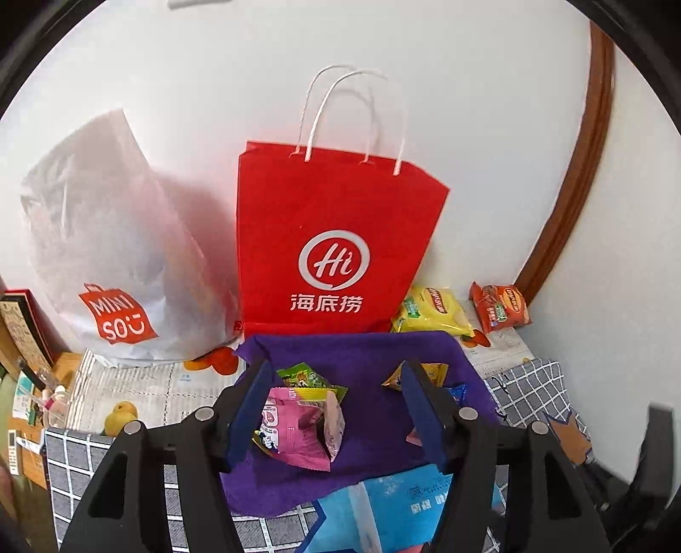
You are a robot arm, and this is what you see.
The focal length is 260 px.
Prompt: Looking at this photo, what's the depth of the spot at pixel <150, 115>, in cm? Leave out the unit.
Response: 20.5

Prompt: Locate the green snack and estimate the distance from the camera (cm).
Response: <304, 377>, 27.7 centimetres

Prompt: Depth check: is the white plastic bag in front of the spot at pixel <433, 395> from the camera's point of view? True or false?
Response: false

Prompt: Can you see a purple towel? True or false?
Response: true

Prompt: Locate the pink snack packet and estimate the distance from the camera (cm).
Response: <294, 430>, 21.9 centimetres

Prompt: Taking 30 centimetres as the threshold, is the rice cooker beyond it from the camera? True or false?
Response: no rice cooker in this image

